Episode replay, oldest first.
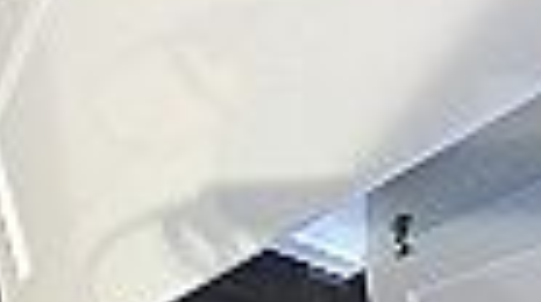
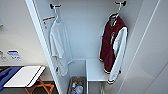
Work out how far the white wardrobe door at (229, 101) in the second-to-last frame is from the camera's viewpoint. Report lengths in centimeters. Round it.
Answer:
around 29 centimeters
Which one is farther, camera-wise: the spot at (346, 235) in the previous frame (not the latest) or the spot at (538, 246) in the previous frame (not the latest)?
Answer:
the spot at (346, 235) in the previous frame (not the latest)
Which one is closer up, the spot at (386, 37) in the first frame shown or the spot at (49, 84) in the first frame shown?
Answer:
the spot at (386, 37) in the first frame shown
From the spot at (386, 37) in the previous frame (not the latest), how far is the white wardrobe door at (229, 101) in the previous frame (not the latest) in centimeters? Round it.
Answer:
around 10 centimeters
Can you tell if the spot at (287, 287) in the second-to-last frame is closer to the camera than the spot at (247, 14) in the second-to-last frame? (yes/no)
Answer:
no
